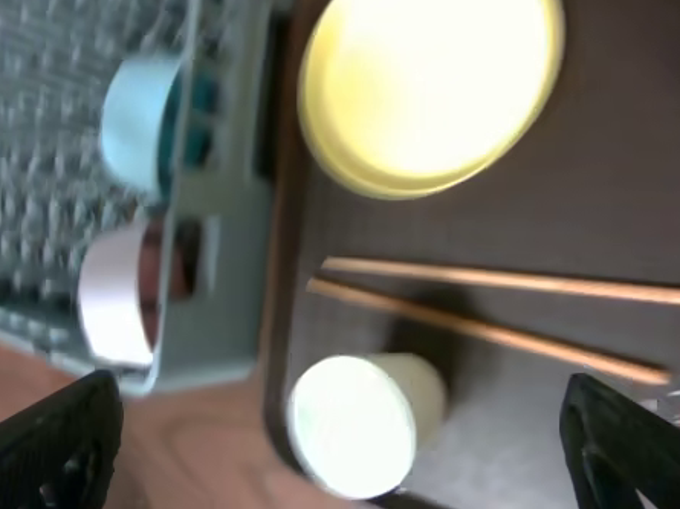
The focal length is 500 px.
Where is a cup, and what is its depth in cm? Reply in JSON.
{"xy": [364, 414], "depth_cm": 27.3}
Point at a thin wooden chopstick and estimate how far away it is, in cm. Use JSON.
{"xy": [642, 373], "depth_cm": 27.4}
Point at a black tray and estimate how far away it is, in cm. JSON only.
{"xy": [595, 205], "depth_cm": 29.5}
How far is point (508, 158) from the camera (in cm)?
32.4
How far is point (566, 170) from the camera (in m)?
0.30
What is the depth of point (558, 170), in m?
0.31
